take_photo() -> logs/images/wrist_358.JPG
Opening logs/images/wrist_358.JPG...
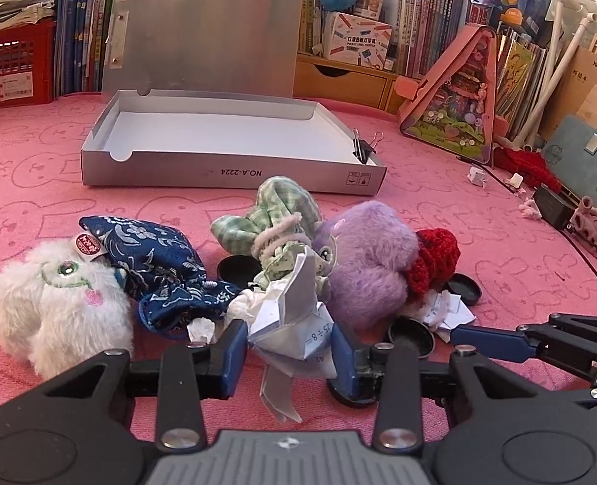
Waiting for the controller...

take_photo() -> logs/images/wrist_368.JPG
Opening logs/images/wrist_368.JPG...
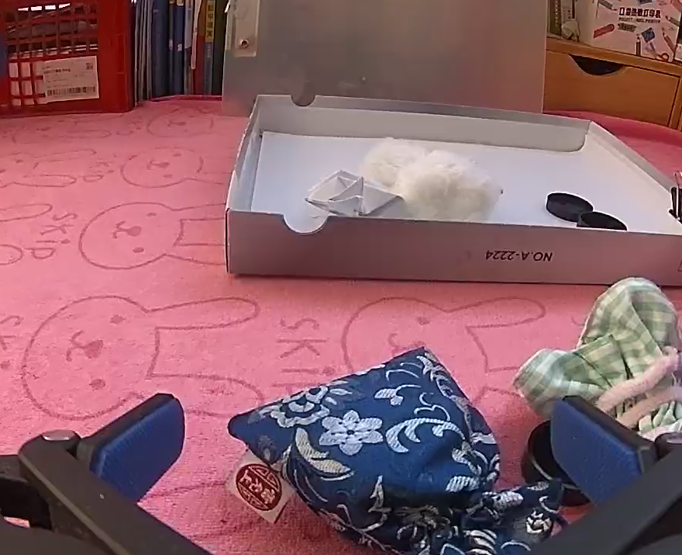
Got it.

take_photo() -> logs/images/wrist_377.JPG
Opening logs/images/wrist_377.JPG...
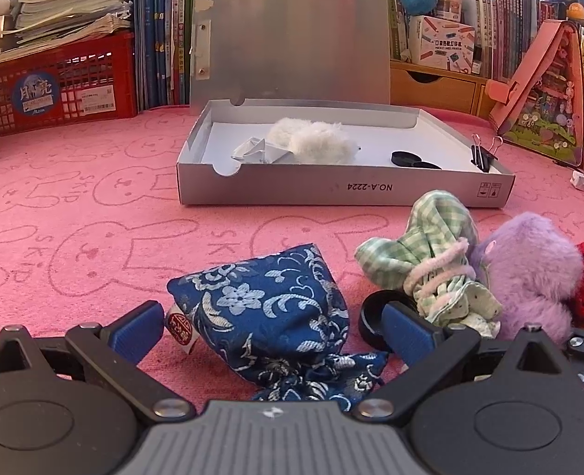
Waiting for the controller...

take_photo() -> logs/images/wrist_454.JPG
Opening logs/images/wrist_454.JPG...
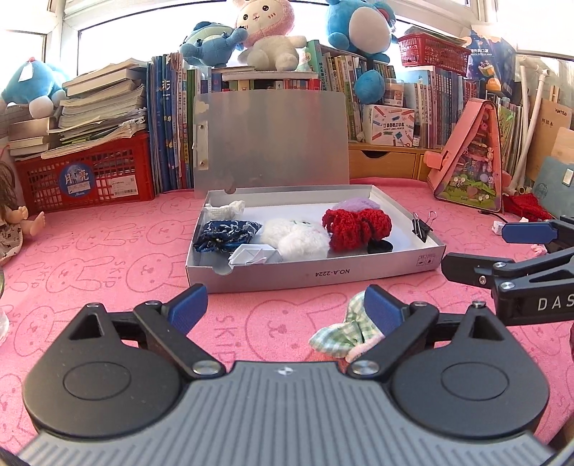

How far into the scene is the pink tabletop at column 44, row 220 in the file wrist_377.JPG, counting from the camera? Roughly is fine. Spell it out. Twenty-three centimetres
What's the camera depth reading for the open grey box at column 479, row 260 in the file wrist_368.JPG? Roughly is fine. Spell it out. Twenty-eight centimetres
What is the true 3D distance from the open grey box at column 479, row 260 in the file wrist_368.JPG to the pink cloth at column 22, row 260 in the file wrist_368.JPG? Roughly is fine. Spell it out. Twenty-four centimetres
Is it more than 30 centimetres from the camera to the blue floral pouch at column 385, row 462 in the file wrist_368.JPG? No
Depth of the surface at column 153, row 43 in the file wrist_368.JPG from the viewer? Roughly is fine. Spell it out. Fifty-one centimetres
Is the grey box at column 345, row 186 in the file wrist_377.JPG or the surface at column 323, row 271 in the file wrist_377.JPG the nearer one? The surface at column 323, row 271 in the file wrist_377.JPG
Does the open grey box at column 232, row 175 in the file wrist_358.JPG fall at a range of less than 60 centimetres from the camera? Yes
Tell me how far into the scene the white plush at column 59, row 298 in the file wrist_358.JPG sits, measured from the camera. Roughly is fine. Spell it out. Fifteen centimetres
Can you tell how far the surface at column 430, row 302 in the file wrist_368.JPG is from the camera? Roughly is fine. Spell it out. Twenty-eight centimetres
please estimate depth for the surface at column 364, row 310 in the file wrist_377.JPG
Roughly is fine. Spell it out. Sixteen centimetres
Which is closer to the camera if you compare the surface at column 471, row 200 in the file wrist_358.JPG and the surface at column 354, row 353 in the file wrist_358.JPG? The surface at column 354, row 353 in the file wrist_358.JPG
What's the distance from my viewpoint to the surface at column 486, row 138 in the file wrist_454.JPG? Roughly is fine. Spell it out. Forty-four centimetres
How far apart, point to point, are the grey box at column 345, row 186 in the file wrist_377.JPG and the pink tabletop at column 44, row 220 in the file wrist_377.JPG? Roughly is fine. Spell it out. Twenty-four centimetres
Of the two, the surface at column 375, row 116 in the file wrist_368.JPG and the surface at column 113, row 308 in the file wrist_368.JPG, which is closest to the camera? The surface at column 113, row 308 in the file wrist_368.JPG
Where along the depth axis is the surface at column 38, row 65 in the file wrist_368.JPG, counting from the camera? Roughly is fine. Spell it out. Forty-nine centimetres
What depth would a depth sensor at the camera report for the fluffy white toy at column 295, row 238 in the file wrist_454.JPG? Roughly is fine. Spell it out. Twenty-nine centimetres
